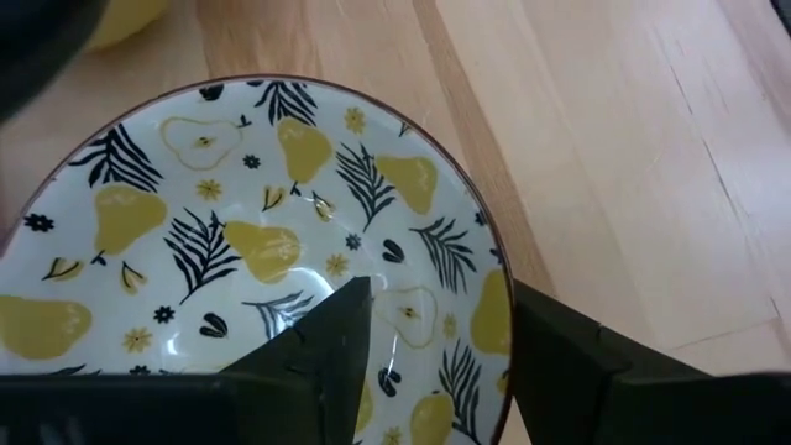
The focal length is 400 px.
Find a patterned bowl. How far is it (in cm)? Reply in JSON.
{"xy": [262, 189], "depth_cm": 12.2}
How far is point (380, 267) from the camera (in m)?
0.123
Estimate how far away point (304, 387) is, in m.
0.053
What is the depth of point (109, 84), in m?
0.170
